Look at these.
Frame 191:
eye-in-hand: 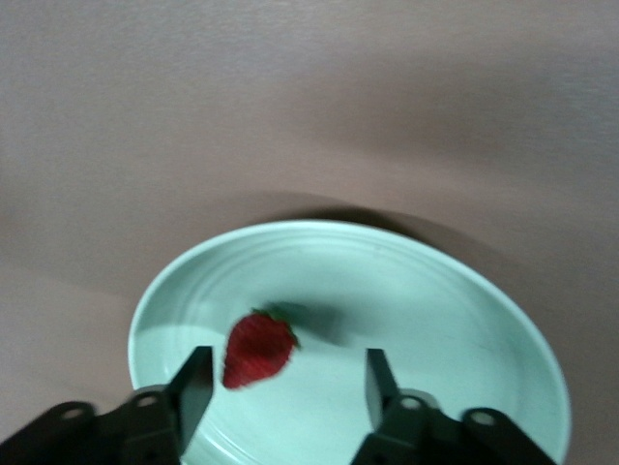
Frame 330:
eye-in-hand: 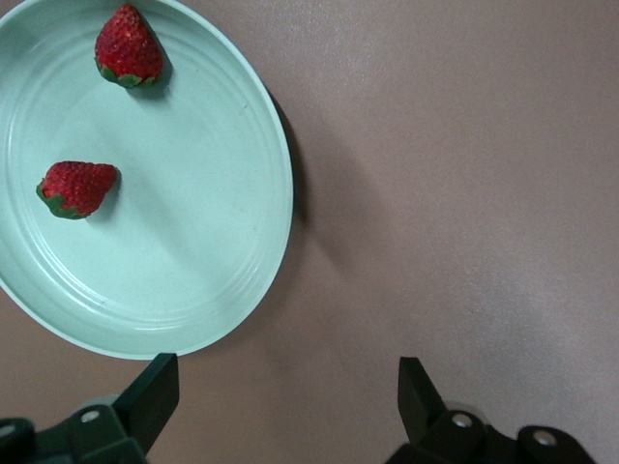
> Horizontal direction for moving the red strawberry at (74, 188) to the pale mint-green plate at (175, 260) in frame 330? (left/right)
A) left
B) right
B
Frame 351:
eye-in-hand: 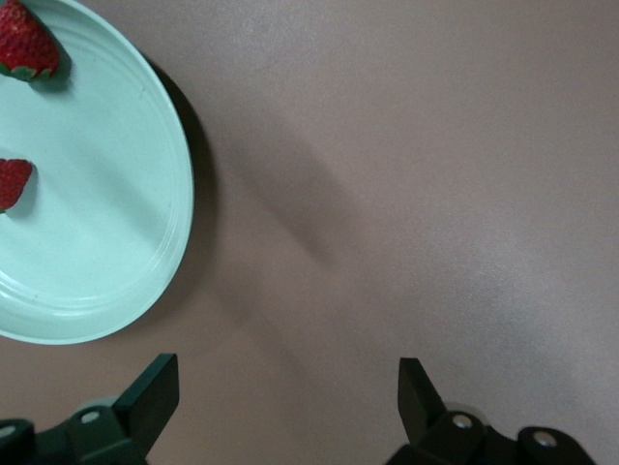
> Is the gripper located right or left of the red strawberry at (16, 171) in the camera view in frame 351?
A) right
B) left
A
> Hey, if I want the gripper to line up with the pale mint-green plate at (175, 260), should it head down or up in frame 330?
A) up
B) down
A
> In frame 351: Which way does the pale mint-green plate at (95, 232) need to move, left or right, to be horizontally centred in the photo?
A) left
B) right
B
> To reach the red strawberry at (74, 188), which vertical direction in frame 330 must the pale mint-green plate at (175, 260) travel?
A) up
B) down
A
